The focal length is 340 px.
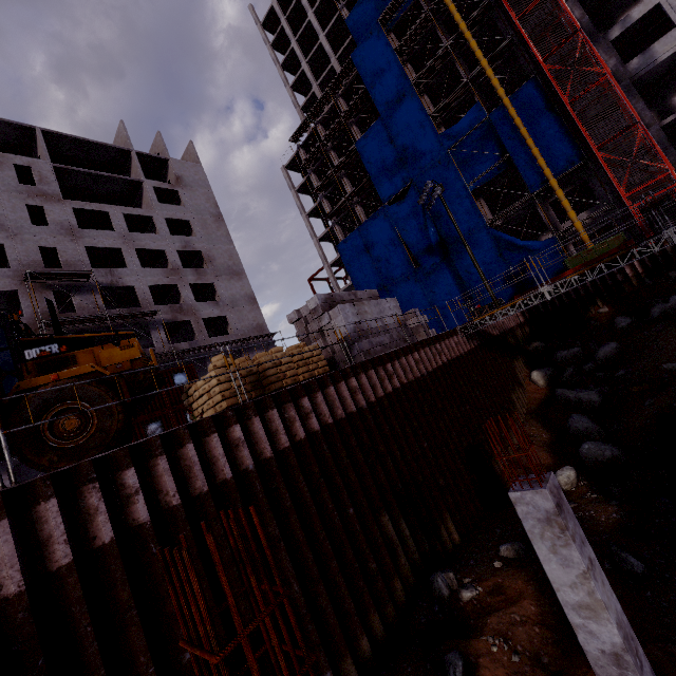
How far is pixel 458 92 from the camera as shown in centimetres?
3116

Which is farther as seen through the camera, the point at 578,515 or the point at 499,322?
the point at 499,322

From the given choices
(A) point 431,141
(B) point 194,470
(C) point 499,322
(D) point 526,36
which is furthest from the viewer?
(A) point 431,141

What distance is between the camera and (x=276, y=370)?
9414 mm

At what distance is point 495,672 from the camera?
19.4ft

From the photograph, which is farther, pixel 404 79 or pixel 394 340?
pixel 404 79

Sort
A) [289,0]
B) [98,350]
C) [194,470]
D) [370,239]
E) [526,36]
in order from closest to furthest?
[194,470], [98,350], [526,36], [370,239], [289,0]

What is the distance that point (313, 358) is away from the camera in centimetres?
1077

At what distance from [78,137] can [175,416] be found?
103 feet

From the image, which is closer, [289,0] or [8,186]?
[8,186]

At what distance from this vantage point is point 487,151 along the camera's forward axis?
30.1 metres

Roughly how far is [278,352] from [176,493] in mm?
4804

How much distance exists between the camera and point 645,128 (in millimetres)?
22547

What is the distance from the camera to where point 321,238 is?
153 feet

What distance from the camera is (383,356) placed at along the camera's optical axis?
11.5 metres

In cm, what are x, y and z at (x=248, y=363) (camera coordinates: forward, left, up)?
(902, 238, -69)

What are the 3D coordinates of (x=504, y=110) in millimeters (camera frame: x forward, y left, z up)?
(28422, -13989, 19140)

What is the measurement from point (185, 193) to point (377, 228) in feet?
74.6

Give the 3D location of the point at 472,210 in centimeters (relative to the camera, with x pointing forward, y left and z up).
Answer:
(3123, -1244, 1176)

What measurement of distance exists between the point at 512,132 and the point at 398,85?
13.0 meters

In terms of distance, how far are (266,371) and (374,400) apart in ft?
11.0

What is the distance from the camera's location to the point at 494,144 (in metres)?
29.7

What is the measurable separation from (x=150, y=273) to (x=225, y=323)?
8.89 metres
